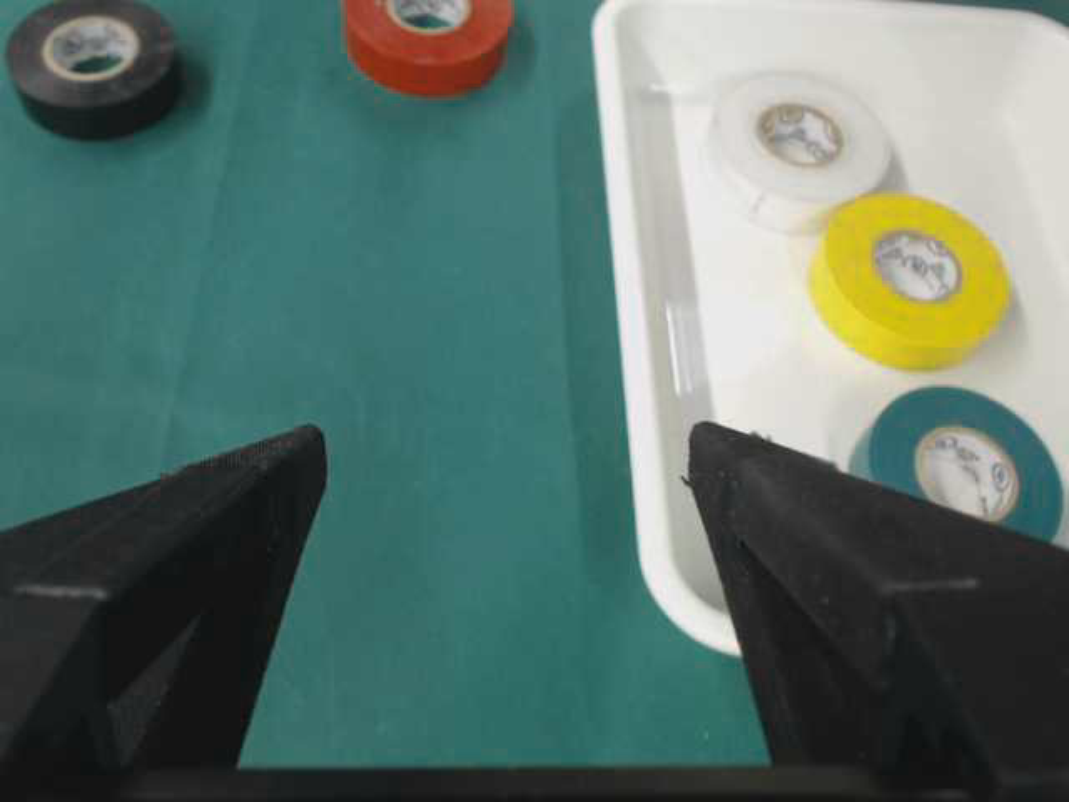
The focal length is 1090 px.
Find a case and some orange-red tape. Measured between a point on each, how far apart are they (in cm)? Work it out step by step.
Case: pixel (625, 333), depth ≈ 37.2 cm
Orange-red tape: pixel (428, 37), depth ≈ 44.5 cm
Difference in the image plane ≈ 14.7 cm
Depth difference = 44.5 − 37.2 = 7.3 cm
Total distance = √(difference in the image plane² + depth difference²) = √(14.7² + 7.3²) = 16.4 cm
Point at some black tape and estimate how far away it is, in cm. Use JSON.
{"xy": [92, 65], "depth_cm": 42.8}
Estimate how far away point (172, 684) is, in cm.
12.1
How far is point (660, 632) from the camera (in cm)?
34.9
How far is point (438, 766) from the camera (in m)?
0.321
